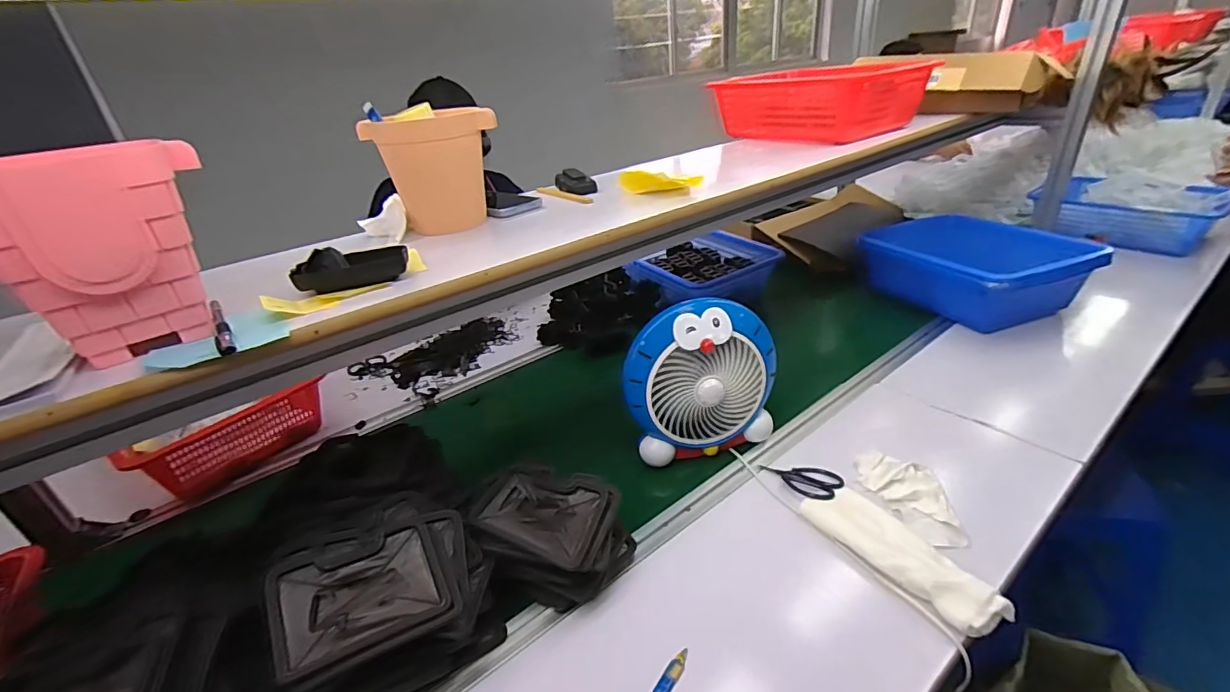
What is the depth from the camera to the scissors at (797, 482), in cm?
74.5
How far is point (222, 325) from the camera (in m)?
0.472
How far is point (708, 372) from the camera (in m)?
0.745
